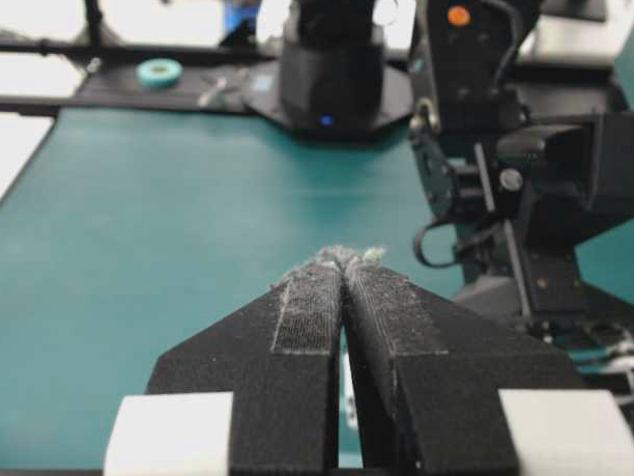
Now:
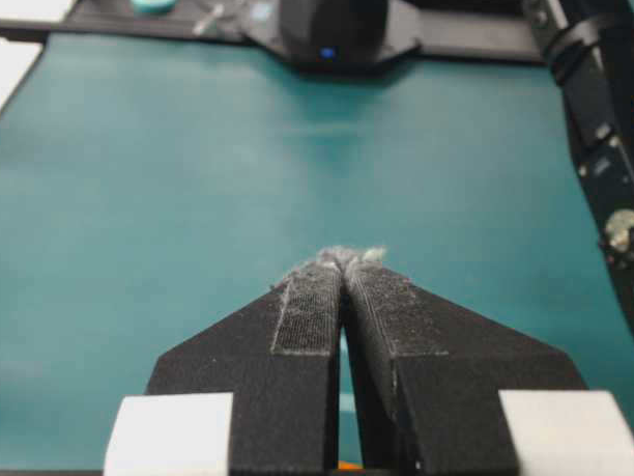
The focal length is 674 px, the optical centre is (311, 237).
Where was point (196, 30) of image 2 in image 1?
[200, 102]
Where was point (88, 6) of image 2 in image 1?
[97, 82]
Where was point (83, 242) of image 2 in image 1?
[92, 304]
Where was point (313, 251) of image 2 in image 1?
hidden
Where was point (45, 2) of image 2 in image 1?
[55, 79]
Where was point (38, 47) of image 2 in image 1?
[50, 121]
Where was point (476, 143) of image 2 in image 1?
hidden
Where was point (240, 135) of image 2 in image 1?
[244, 199]
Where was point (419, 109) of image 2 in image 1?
[415, 171]
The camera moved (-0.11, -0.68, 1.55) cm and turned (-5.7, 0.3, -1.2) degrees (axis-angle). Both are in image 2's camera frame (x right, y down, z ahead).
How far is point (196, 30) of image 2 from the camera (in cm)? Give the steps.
In image 1: (200, 102)
Lens distortion: small
Corrected for the turn = (200, 102) rotated by (5.7, -0.3, 1.2) degrees = (197, 28)
Disparity in y = 28 - 30 = -2 px, too small to triangulate
Estimated depth: about 72.2 cm
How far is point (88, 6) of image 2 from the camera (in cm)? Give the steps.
In image 1: (97, 82)
Lens distortion: small
Corrected for the turn = (97, 82) rotated by (5.7, -0.3, 1.2) degrees = (91, 4)
Disparity in x = 91 - 88 = 3 px, too small to triangulate
Estimated depth: about 76.5 cm
